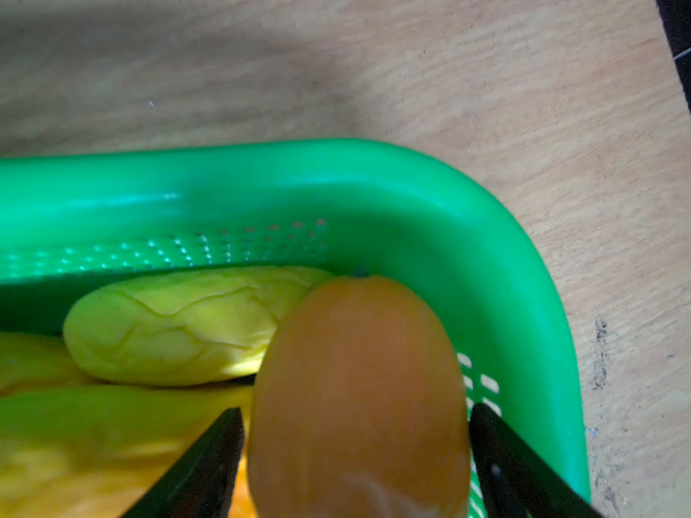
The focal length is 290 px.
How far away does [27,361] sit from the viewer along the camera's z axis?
0.10 meters

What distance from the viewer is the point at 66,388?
0.337ft

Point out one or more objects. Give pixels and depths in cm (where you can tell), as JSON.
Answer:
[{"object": "orange mango", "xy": [359, 394]}, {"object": "green basket", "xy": [423, 188], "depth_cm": 8.3}]

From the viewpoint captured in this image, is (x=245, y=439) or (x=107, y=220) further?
(x=245, y=439)

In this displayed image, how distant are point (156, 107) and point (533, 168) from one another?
0.739ft

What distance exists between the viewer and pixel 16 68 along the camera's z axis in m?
0.15

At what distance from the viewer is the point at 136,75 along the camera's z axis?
0.515ft

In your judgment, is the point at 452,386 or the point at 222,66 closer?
the point at 452,386

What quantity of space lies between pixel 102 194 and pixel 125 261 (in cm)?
3.8

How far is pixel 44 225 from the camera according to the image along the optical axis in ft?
0.24

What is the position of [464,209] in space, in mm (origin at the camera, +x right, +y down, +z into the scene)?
(35, -13, 84)

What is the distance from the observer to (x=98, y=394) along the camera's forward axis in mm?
101

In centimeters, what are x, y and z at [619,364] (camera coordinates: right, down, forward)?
(17.9, 6.5, 18.8)

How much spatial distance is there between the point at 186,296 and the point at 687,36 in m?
0.35

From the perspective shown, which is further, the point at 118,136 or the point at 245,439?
the point at 118,136

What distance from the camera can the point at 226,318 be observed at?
10.8cm

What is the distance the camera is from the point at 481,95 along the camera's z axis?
17.9cm

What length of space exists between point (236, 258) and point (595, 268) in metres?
0.22
